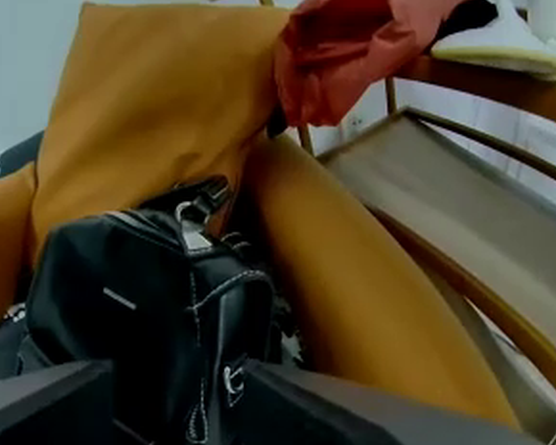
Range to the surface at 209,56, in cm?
30.6 cm.
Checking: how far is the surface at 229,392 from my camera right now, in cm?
15.6 cm.
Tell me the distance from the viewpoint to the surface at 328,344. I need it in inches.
9.0 in.
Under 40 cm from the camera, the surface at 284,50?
Yes.
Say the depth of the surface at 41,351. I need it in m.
0.213 m.
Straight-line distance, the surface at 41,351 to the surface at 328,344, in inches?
10.9 in.
